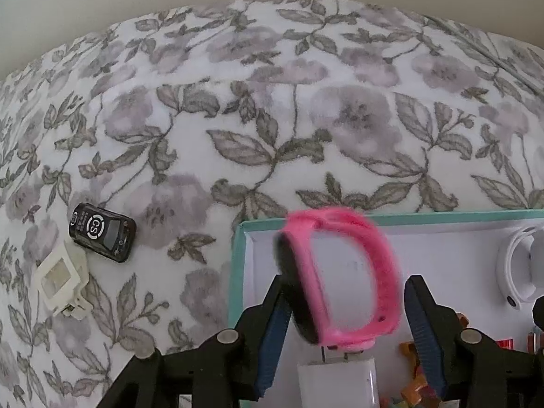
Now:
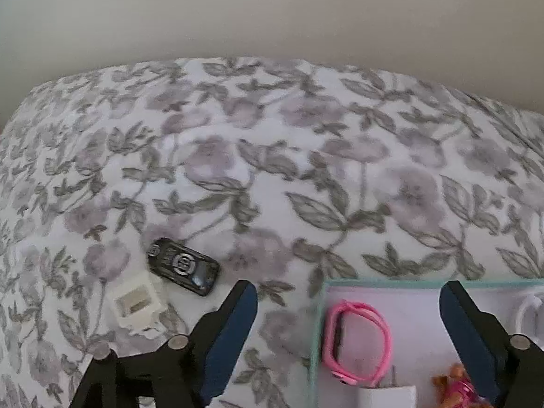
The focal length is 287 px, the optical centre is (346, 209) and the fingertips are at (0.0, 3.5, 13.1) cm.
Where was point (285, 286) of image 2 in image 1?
[205, 239]
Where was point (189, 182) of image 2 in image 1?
[110, 139]
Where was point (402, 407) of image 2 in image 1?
[357, 388]
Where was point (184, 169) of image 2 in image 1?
[105, 126]
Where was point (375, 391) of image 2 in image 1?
[320, 368]
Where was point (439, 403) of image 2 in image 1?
[411, 378]
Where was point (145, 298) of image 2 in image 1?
[65, 273]
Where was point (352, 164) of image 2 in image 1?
[281, 88]
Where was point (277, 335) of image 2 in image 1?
[199, 301]
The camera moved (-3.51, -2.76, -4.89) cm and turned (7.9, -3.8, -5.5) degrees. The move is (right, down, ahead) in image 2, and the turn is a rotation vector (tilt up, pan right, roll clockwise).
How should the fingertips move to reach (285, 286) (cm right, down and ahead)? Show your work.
Match in image 1: (205, 239)
Lens distortion: too large to triangulate
Estimated depth ≈ 22.6 cm
Right of the camera ≈ -5.0 cm
Down from the camera ≈ 6.4 cm
From the fingertips = (right, down, depth) − fingertips = (-5.0, 6.4, 22.6) − (0.0, 3.5, 13.1) = (-5.0, 2.9, 9.5) cm
Between the fingers? no
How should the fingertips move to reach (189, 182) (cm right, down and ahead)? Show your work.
Match in image 1: (110, 139)
Lens distortion: too large to triangulate
Estimated depth ≈ 26.0 cm
Right of the camera ≈ -15.9 cm
Down from the camera ≈ -2.7 cm
From the fingertips = (right, down, depth) − fingertips = (-15.9, -2.7, 26.0) − (0.0, 3.5, 13.1) = (-15.9, -6.2, 12.9) cm
Between the fingers? no
